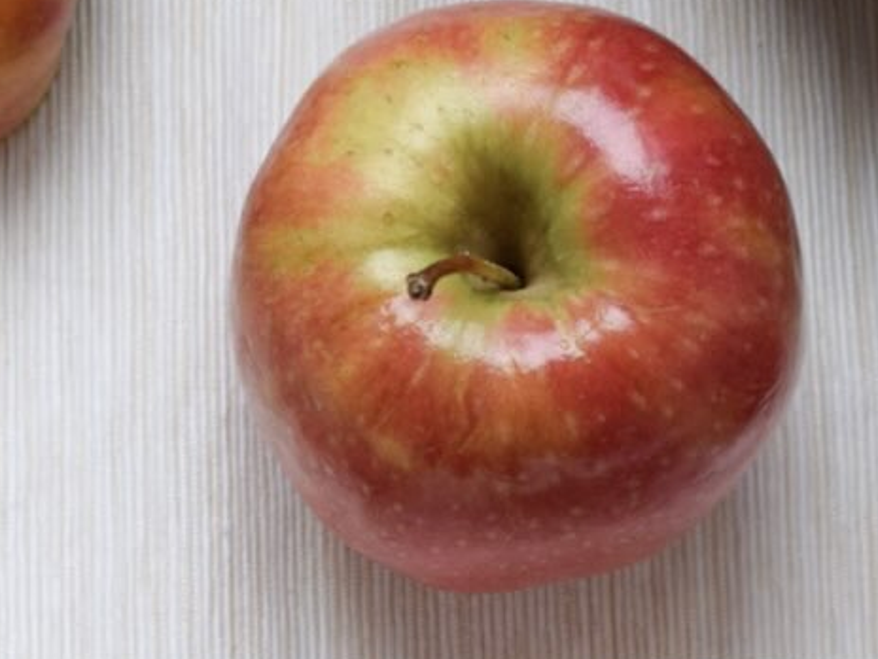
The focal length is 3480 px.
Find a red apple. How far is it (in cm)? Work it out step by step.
Pixel: (513, 294)
Endpoints: (475, 586), (555, 6)
Size in pixels = √((555 - 475)² + (586 - 6)²) = 585 px
Physical size ≈ 7.8 cm
Distance = focal length × physical size / size in pixels = 3480 × 7.8 / 585 = 46.4 cm
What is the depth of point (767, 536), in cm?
49.9
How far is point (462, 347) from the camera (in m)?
0.457
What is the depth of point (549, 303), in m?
0.459
